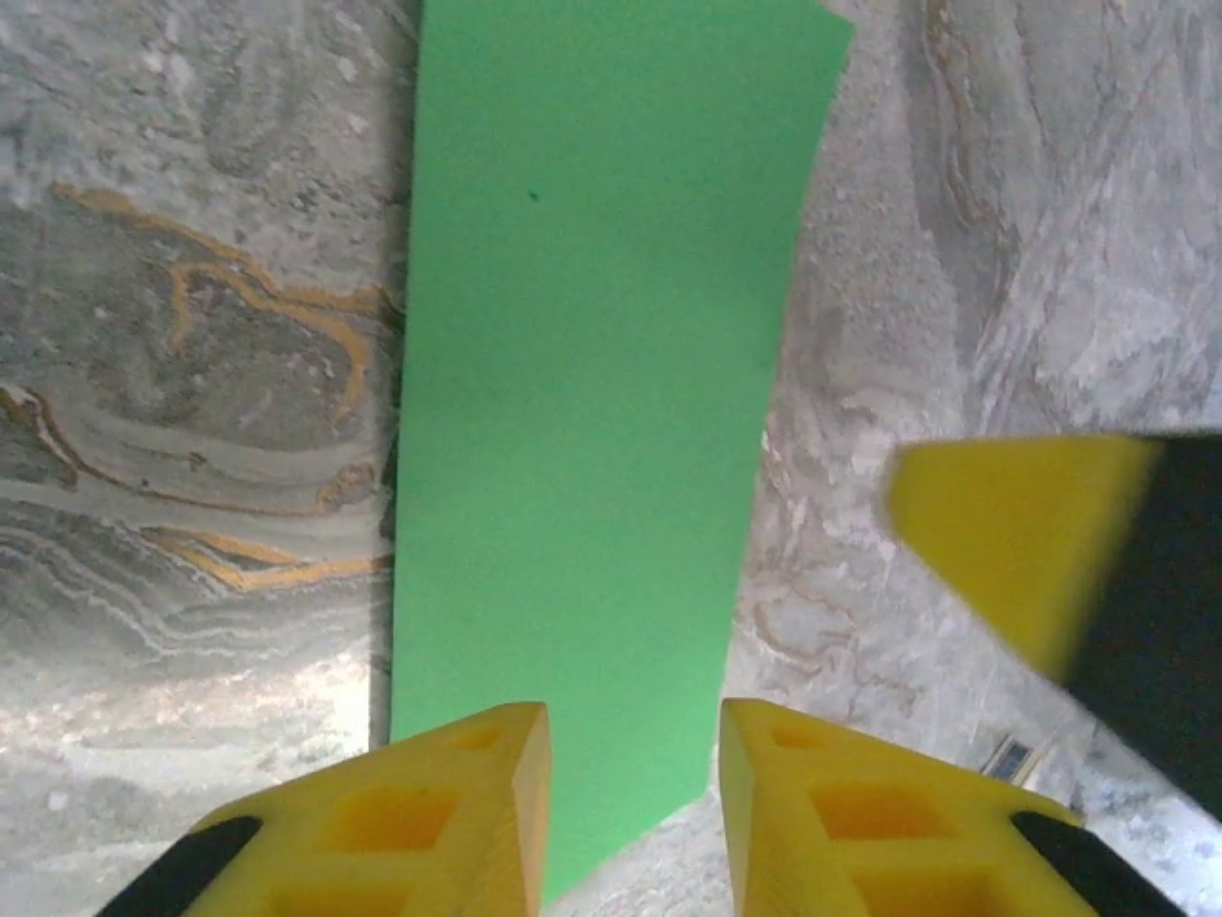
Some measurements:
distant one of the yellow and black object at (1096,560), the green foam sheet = green foam sheet
